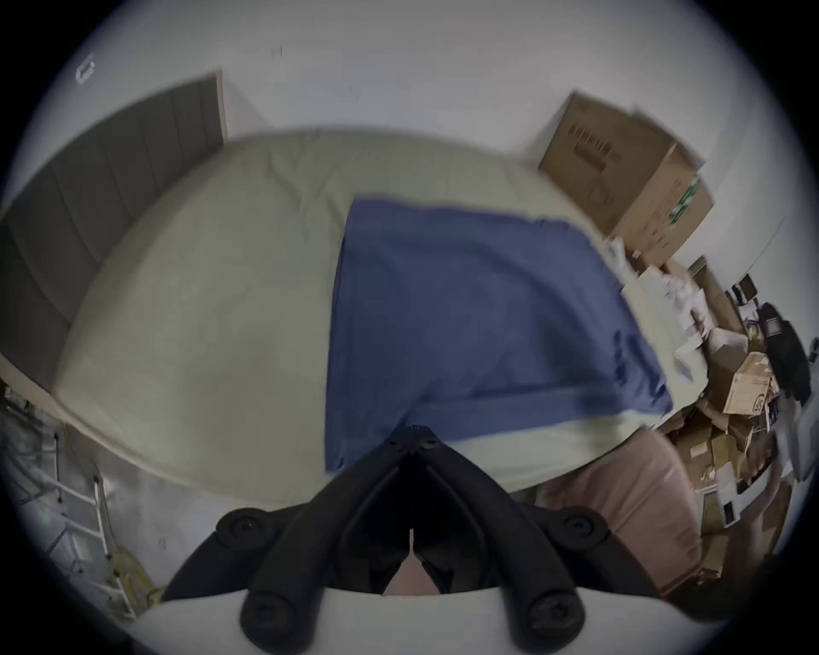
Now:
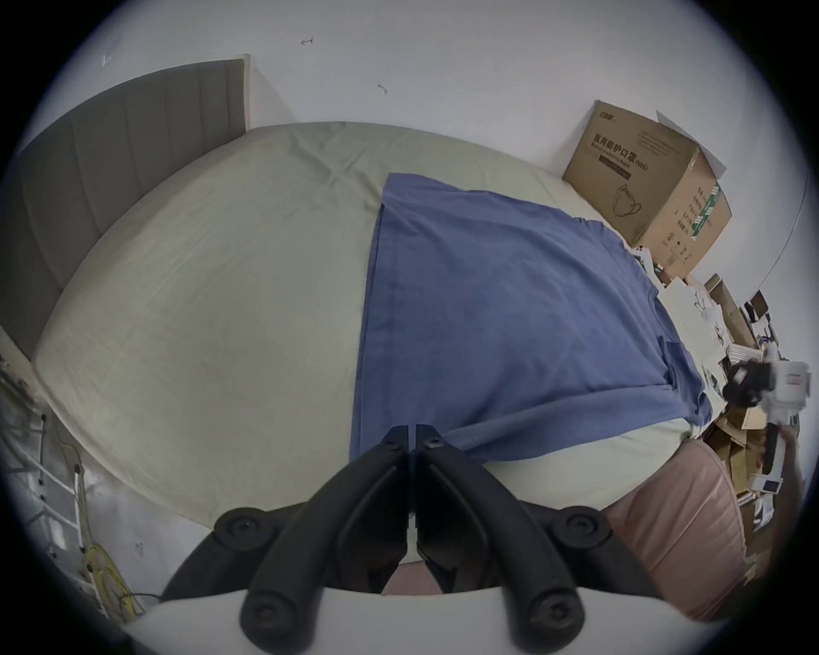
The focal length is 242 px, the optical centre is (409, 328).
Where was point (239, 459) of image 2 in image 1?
[254, 451]
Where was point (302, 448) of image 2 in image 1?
[294, 440]
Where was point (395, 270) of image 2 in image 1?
[354, 302]
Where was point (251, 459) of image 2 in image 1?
[262, 451]
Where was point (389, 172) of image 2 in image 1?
[354, 197]
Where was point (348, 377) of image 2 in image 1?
[321, 391]
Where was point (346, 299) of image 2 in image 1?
[317, 331]
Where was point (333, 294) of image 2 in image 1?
[308, 327]
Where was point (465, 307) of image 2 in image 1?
[409, 329]
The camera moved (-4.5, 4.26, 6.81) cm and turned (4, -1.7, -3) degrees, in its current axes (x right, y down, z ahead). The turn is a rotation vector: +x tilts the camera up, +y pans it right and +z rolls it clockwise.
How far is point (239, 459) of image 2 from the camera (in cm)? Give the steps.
In image 1: (254, 451)
Lens distortion: too large to triangulate
Estimated depth ≈ 11.7 cm
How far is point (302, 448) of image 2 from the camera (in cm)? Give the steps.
In image 1: (294, 440)
Lens distortion: too large to triangulate
Estimated depth ≈ 13.3 cm
